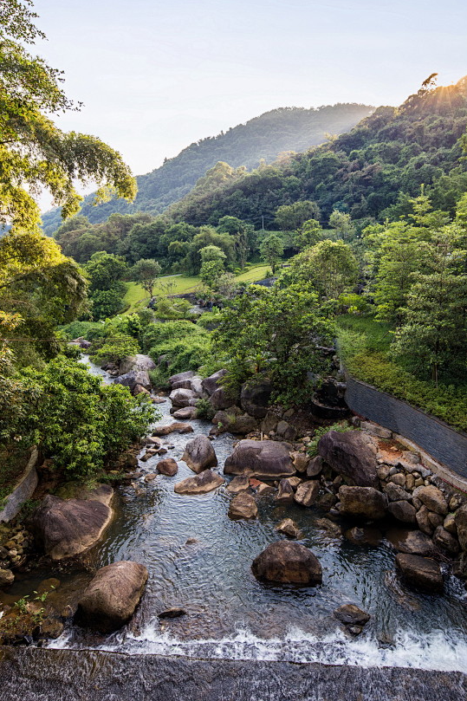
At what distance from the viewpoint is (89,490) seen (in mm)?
11856

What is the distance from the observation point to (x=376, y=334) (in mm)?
17961

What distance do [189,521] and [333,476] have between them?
4618 mm

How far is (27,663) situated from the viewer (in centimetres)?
739

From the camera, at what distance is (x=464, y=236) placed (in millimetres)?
13494

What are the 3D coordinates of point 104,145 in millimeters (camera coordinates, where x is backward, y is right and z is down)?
(-12157, -4288, -6884)

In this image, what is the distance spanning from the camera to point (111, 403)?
13.0m

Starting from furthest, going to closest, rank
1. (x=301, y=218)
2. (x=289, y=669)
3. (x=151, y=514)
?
(x=301, y=218)
(x=151, y=514)
(x=289, y=669)

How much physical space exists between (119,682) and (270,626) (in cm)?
286

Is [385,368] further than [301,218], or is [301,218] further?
[301,218]

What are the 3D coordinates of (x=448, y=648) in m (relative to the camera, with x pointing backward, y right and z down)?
(-7.27, 4.04, 5.54)

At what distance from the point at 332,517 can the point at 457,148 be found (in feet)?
223

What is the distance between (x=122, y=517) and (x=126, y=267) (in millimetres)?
46629

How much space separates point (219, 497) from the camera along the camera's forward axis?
40.2ft

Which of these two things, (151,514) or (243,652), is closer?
(243,652)

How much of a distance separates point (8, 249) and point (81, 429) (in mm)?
6066

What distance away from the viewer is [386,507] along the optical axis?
34.8 feet

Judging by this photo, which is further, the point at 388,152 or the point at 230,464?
the point at 388,152

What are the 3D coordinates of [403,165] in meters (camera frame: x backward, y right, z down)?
(-66.27, 32.04, -35.07)

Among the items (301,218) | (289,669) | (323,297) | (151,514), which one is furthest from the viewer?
(301,218)

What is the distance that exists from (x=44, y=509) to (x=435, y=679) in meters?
9.28

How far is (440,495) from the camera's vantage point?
1005 cm

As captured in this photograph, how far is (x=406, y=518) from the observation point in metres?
10.2
